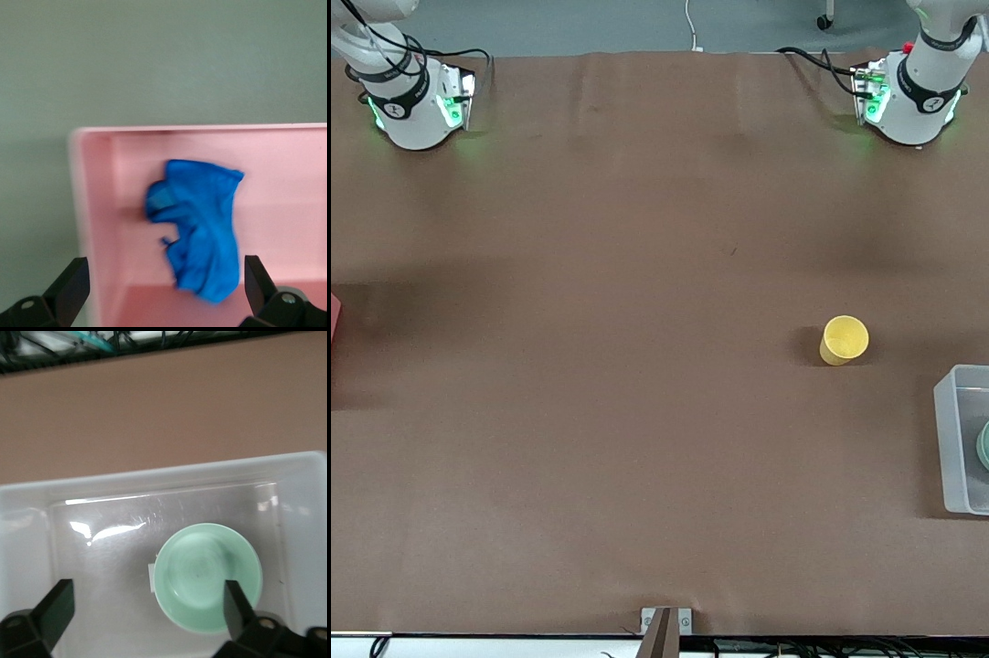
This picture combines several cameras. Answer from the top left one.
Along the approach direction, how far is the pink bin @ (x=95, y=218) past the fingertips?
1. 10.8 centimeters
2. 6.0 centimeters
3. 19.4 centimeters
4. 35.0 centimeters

1

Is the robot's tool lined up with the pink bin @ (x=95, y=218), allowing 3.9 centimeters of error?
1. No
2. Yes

1

